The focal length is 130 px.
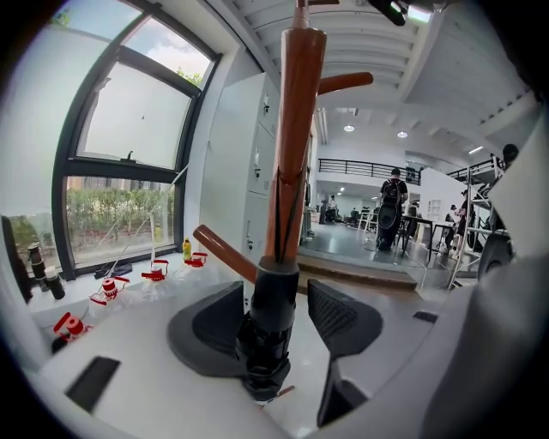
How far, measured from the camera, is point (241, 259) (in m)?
0.133

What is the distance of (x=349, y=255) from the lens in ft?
5.711

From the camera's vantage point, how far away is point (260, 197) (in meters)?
0.862

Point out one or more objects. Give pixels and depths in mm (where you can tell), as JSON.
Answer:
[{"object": "wooden coat stand", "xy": [291, 146]}, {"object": "black folded umbrella", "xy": [268, 344]}, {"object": "slanted peg", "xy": [225, 253], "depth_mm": 121}]

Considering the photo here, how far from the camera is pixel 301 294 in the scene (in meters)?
1.254

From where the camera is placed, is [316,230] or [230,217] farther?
[316,230]

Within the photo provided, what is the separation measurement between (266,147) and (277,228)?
88.7 cm

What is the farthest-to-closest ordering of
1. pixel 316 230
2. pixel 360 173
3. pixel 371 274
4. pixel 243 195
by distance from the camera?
1. pixel 360 173
2. pixel 316 230
3. pixel 371 274
4. pixel 243 195

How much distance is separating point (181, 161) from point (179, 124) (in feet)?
1.117

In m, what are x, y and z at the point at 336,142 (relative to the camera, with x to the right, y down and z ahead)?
(3.327, -4.188, 6.062)

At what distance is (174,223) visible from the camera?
3.284 ft

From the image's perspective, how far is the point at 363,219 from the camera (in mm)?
5383

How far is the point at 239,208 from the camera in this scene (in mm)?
730

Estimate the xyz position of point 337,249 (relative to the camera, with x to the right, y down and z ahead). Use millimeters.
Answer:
(1051, 501, 2043)

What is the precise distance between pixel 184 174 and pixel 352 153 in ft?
24.748

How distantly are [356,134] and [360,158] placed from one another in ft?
4.454

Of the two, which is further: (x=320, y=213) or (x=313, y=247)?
(x=320, y=213)

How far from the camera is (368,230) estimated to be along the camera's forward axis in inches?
182.00
